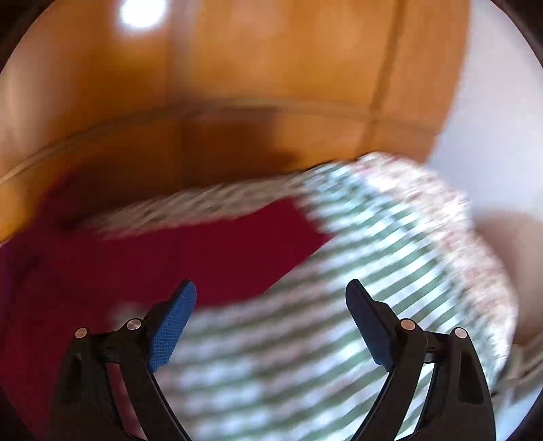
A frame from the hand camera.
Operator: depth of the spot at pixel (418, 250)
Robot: About 308 millimetres
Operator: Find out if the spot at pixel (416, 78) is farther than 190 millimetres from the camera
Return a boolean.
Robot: True
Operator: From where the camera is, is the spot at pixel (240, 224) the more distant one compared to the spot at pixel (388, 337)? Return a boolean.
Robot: True
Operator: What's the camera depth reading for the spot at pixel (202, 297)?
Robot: About 222 millimetres
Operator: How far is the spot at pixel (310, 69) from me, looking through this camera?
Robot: About 330 millimetres
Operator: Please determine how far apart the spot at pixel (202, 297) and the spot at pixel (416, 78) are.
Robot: About 735 millimetres
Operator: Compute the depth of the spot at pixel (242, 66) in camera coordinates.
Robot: About 292 millimetres
